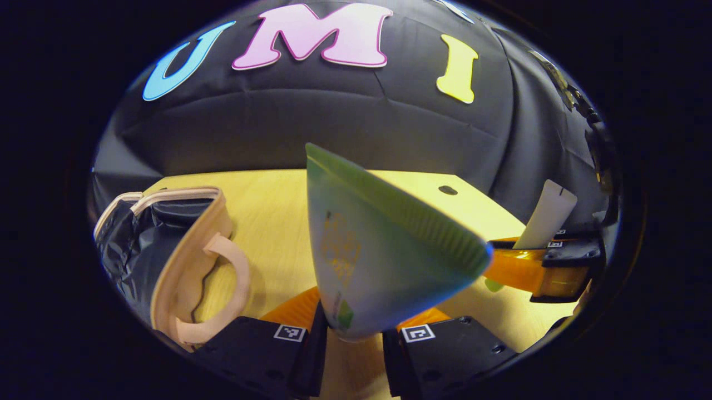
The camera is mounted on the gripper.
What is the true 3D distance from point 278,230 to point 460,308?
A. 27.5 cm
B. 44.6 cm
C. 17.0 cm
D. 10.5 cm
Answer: A
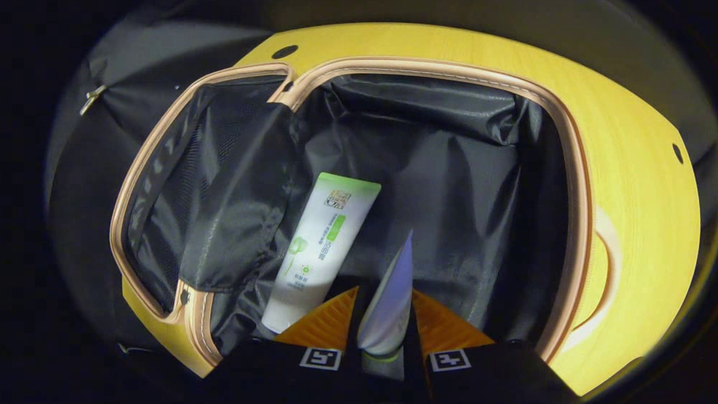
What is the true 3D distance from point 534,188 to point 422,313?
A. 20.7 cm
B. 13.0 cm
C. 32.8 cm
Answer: B
